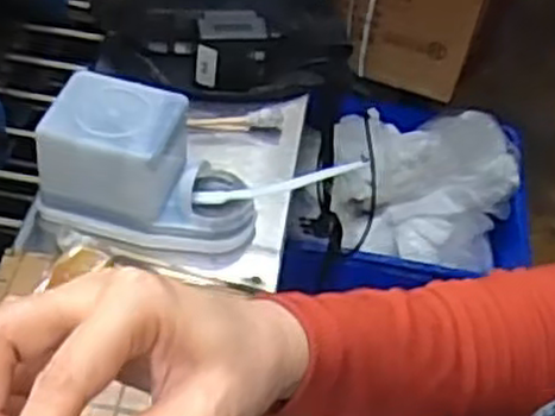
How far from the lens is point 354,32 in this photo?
1.619 metres

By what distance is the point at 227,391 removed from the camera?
0.943 ft

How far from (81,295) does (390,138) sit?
4.612 feet

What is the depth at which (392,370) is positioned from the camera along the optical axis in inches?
14.19

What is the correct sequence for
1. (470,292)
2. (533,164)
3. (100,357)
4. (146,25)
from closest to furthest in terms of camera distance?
(100,357) < (470,292) < (146,25) < (533,164)

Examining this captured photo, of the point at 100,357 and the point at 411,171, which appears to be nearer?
the point at 100,357

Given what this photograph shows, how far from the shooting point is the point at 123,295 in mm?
278

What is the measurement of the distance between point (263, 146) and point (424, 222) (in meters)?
0.696

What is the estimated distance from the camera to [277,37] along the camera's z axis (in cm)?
97.4

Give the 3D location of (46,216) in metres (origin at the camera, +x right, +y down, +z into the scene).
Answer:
(-0.214, 0.008, 0.812)

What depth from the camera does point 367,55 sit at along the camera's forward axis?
1676mm

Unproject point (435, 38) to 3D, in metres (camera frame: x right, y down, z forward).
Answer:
(0.286, -0.307, 1.627)

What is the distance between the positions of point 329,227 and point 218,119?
1.353 ft

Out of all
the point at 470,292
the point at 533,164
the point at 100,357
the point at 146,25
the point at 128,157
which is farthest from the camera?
the point at 533,164

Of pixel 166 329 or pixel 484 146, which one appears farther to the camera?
pixel 484 146

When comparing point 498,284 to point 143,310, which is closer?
point 143,310

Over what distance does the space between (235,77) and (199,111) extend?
5.6 cm

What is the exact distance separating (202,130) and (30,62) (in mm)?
268

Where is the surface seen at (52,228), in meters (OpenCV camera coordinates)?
(-0.210, 0.019, 0.819)

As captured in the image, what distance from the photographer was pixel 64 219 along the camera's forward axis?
80.1cm

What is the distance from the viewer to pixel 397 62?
5.493 feet

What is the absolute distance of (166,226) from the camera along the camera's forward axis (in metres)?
0.794

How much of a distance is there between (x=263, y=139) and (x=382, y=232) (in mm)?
645
